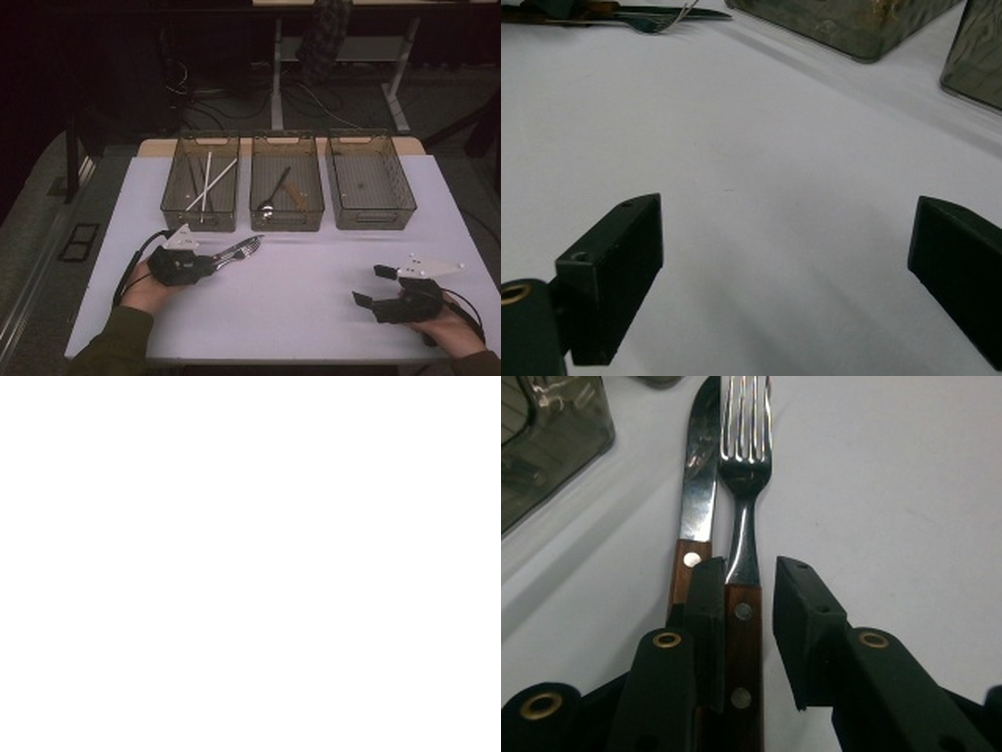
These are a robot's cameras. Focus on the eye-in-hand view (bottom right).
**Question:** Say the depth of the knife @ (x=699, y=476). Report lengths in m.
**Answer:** 0.142 meters

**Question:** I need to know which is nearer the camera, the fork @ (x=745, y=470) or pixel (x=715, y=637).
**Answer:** pixel (x=715, y=637)

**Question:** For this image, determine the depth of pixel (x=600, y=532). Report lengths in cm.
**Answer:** 12.9 centimeters

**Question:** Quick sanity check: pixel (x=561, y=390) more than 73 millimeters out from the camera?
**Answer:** yes

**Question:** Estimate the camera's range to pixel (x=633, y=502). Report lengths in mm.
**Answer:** 137 millimeters

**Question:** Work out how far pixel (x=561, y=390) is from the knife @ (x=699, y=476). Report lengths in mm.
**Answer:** 58 millimeters

